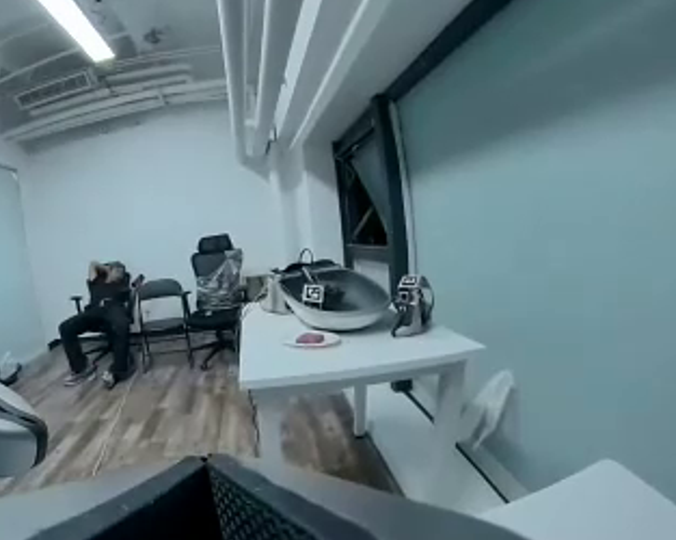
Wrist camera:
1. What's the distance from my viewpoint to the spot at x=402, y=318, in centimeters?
Around 95.9cm.
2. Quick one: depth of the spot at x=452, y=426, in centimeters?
It's 91.3cm away.
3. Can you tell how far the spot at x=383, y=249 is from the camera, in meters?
2.193m, roughly.
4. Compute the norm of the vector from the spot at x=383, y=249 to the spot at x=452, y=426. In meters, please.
It's about 1.396m.
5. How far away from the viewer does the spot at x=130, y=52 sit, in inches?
Somewhere near 103.1in.
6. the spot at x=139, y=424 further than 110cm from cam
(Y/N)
Y
